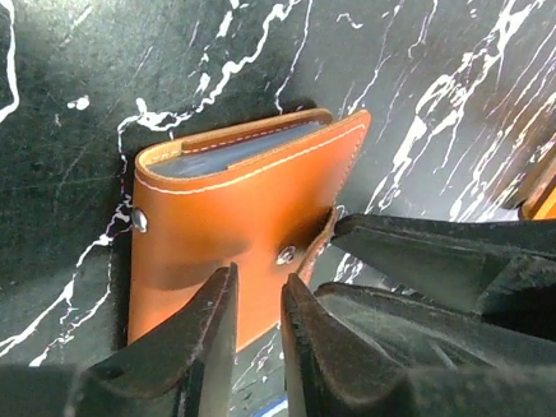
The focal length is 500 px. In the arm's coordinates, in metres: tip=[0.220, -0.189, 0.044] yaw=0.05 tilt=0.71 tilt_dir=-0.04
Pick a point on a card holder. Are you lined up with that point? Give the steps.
Card holder: pixel (242, 194)
Where the gripper would land if lowered straight down: (239, 258)
Offset right in the image ≈ 0.003 m
Offset up in the image ≈ 0.028 m
Image right, in the arm's axes = (cos(yaw), sin(yaw)) = (cos(0.05), sin(0.05)) = (0.999, 0.050)
Image up, in the arm's axes = (-sin(yaw), cos(yaw)) = (-0.050, 0.999)
Move = offset right × image right + offset up × image up = 0.003 × (0.999, 0.050) + 0.028 × (-0.050, 0.999) = (0.002, 0.028) m
Target = tip + move = (0.220, -0.189) + (0.002, 0.028) = (0.222, -0.161) m
Distance to move = √(0.002² + 0.028²) = 0.028 m
Lined up (within 0.02 m)? 0.028 ≥ 0.02, so no
